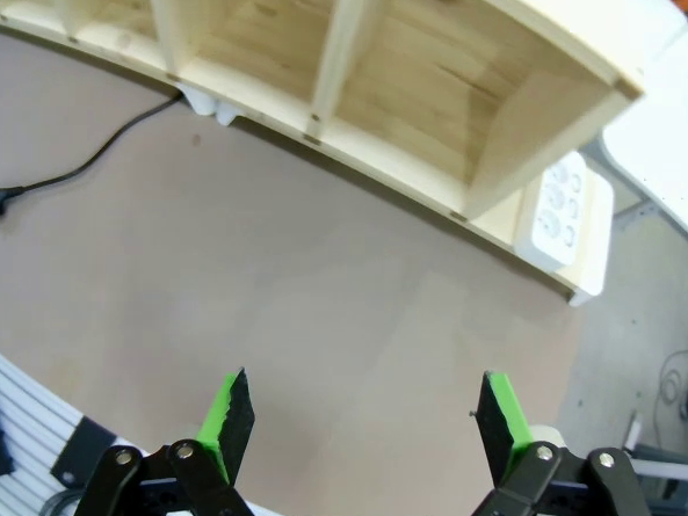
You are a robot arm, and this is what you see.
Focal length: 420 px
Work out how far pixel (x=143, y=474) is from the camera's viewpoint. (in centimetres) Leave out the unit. 8.6
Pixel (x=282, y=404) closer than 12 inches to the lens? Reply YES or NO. NO.
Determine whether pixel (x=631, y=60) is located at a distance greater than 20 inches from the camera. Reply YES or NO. NO.
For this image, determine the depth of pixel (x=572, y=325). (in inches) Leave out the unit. 21.7
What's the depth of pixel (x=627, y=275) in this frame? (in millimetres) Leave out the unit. 1734
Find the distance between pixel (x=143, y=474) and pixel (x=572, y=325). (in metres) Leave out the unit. 0.607
